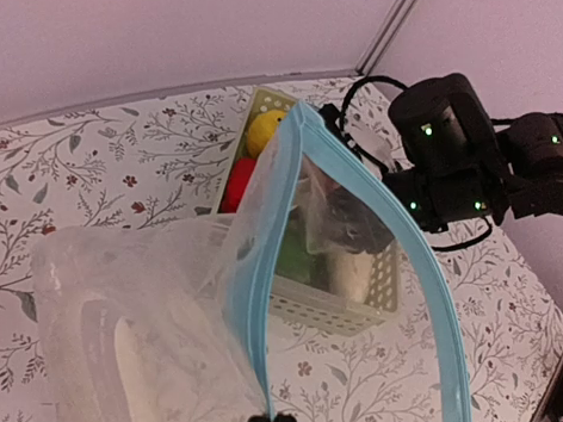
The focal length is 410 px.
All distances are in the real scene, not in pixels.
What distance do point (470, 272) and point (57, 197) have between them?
23.69 inches

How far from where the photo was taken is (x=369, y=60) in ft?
2.974

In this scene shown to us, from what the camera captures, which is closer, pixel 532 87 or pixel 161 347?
pixel 161 347

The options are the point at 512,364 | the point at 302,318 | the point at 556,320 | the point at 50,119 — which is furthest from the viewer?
the point at 556,320

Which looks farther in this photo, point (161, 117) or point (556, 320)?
point (556, 320)

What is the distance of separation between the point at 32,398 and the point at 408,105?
1.300ft

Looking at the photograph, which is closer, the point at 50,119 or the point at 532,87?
the point at 50,119

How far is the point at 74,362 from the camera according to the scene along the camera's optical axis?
0.816 ft

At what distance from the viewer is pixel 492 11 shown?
2.185 ft

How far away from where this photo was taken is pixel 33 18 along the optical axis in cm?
37.4

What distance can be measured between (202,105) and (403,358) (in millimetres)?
454

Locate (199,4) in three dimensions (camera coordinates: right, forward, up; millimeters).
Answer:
(-113, 517, 293)

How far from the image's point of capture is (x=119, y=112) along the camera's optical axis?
0.523 metres

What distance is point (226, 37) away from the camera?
1.981ft

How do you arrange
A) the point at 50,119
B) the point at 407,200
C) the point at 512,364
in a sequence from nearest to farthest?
the point at 407,200 < the point at 50,119 < the point at 512,364

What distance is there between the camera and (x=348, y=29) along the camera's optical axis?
0.774m

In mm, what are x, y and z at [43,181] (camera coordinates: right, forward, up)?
(-273, 413, 36)

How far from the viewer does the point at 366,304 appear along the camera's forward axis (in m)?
0.435

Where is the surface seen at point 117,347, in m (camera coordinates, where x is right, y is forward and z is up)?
(-0.119, 0.268, -0.099)

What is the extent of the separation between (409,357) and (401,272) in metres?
0.108

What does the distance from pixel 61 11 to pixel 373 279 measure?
480mm

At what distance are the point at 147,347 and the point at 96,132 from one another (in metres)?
0.322

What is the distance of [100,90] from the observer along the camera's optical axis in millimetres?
527
